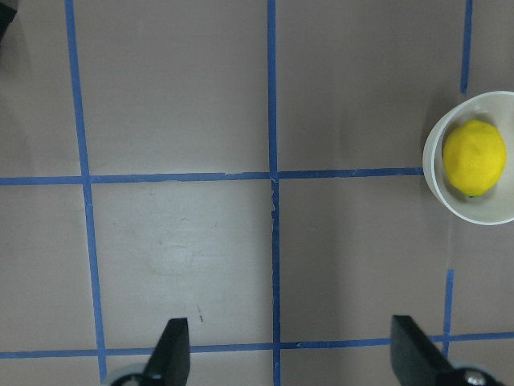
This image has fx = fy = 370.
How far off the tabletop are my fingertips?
331 mm

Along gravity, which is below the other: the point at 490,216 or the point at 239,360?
the point at 239,360

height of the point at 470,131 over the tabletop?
50 mm

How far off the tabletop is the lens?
479 mm

